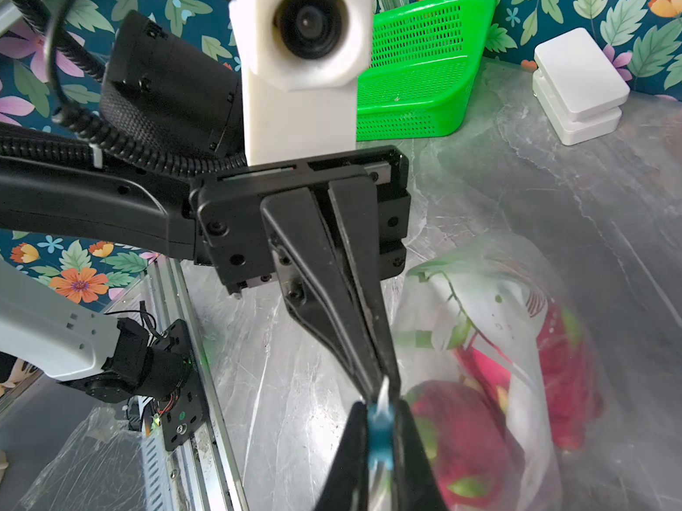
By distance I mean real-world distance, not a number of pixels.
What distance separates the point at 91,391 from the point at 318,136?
1.523ft

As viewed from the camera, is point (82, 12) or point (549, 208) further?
point (82, 12)

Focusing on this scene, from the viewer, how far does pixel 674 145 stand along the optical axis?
12.26 inches

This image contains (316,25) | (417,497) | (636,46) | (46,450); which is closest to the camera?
(417,497)

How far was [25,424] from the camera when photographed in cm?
66.7

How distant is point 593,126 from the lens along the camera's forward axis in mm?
346

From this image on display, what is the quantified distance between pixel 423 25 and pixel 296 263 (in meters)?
0.63

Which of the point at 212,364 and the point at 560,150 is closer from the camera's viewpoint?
the point at 560,150

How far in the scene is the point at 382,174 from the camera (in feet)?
0.49

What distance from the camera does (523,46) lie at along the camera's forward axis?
47.2cm

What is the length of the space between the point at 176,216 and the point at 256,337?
1.049ft

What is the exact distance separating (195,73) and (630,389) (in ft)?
1.36

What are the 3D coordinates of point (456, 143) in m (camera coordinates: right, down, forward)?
(0.196, -0.175, 0.474)

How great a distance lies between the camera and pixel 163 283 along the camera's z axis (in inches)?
26.90

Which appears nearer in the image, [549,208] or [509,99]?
[549,208]

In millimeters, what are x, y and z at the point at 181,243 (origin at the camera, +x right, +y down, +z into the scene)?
(-110, -8, 219)

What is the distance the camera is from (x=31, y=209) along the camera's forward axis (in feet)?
0.63

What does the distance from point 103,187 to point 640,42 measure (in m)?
0.60

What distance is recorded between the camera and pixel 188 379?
0.51 metres

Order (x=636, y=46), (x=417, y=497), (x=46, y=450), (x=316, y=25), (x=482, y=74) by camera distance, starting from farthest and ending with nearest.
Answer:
(x=46, y=450) → (x=482, y=74) → (x=636, y=46) → (x=316, y=25) → (x=417, y=497)

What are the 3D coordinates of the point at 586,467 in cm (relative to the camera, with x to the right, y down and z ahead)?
(21.6, 17.5, 23.9)

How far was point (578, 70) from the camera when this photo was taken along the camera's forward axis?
35.0cm

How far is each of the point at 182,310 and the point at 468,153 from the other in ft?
1.94
